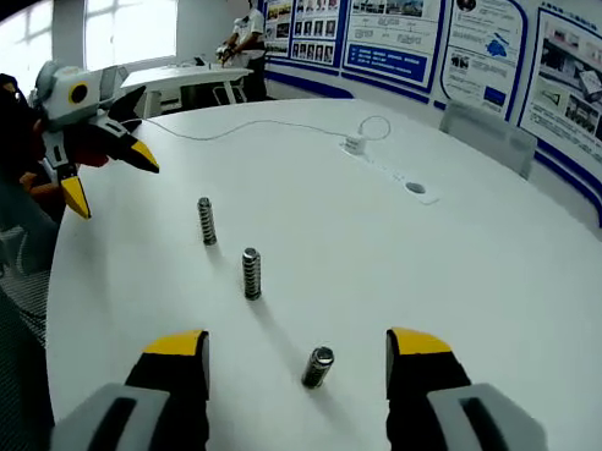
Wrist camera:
> Need to know if point (426, 190) is further from the camera than point (356, 411). Yes or no?
yes
> Which has the lower depth value, point (343, 154) or point (398, 88)?
It looks like point (343, 154) is nearer.
> Along the viewing direction, how far away is point (189, 205)?
Depth: 34.2 cm.
> What's the depth of point (242, 23) in this frame?
Maybe 207.6 cm.
